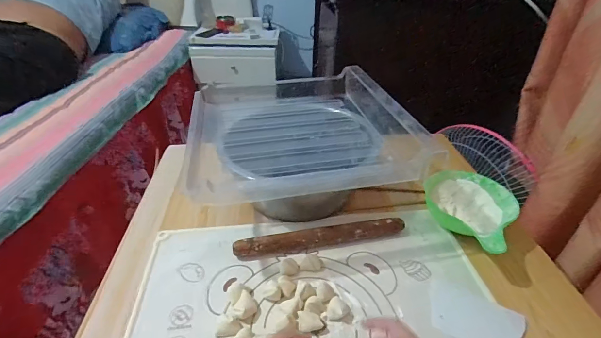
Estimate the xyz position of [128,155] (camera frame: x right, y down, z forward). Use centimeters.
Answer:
(-60.7, -4.9, 119.8)

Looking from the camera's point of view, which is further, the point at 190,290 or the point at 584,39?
the point at 584,39

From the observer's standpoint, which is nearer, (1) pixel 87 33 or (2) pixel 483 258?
(2) pixel 483 258

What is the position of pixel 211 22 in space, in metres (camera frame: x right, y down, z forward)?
(-0.503, -0.833, 1.921)

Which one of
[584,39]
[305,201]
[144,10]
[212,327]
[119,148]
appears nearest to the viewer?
[212,327]

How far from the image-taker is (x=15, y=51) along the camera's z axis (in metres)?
1.177

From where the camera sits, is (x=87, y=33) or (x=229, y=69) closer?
(x=87, y=33)

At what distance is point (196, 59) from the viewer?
175.3 centimetres

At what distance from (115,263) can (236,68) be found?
4.661 ft

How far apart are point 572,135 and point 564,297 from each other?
32.0 centimetres

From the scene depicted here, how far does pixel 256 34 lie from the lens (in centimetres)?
175.1

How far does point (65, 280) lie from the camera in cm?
88.4

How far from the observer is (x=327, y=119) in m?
0.685

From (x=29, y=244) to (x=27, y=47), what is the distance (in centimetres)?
81.7

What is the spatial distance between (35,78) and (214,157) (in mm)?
1082

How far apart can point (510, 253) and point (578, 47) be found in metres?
0.458

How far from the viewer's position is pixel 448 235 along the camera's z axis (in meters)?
0.574

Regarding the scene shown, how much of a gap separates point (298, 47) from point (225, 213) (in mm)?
1723

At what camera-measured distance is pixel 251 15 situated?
1.940 m

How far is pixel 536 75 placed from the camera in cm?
82.7

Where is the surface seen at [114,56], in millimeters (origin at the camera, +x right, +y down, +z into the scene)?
(-805, -489, 1468)

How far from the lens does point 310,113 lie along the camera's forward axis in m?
0.717

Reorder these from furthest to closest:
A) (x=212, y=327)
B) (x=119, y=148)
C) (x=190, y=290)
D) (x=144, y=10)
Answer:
(x=144, y=10), (x=119, y=148), (x=190, y=290), (x=212, y=327)
